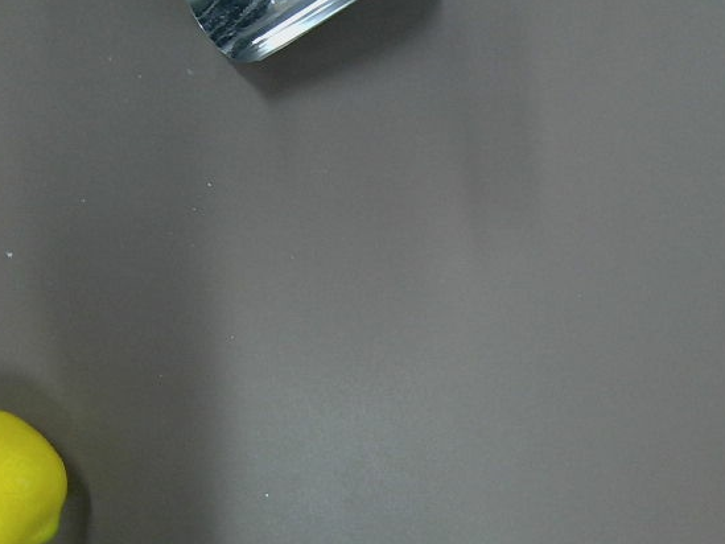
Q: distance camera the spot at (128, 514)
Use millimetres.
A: 354 millimetres from the camera.
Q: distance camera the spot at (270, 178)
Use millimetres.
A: 342 millimetres from the camera.
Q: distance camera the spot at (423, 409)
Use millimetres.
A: 352 millimetres from the camera.
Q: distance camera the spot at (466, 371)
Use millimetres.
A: 350 millimetres from the camera.
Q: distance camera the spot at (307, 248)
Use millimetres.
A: 345 millimetres from the camera.
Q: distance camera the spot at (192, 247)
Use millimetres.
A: 344 millimetres from the camera.
